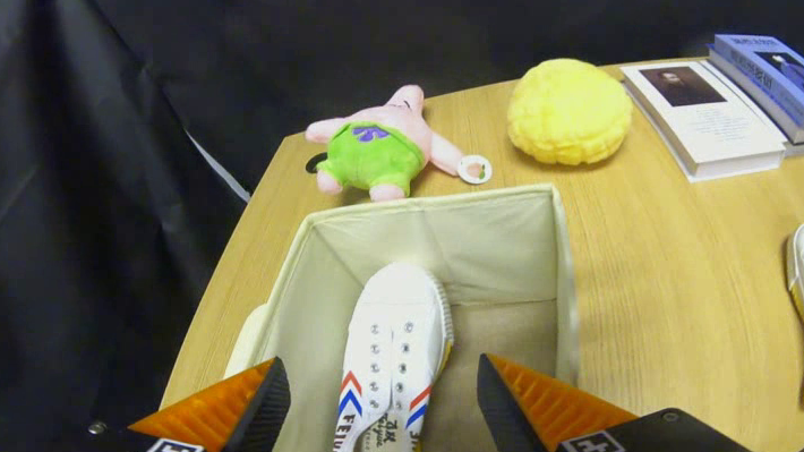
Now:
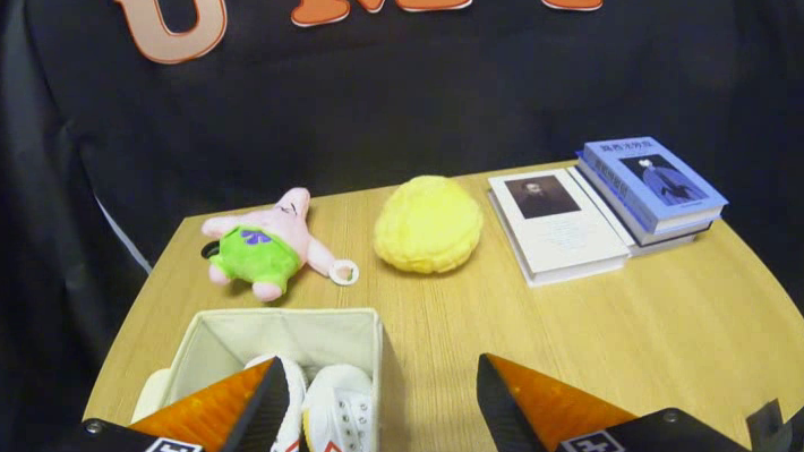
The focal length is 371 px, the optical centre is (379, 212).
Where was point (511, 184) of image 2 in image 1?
[646, 72]
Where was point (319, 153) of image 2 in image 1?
[423, 57]
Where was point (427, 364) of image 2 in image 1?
[587, 272]
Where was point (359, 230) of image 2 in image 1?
[484, 126]
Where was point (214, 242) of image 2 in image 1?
[321, 153]
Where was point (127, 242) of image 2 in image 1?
[224, 174]
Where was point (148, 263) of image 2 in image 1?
[248, 191]
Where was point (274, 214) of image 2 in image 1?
[388, 110]
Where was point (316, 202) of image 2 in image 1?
[430, 102]
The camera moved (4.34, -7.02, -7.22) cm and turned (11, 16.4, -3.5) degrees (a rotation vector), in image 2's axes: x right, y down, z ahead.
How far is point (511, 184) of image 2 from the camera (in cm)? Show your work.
In image 1: (646, 72)
Lens distortion: too large to triangulate
Estimated depth ≈ 67.0 cm
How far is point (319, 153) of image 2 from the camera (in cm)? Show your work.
In image 1: (423, 57)
Lens distortion: too large to triangulate
Estimated depth ≈ 83.2 cm
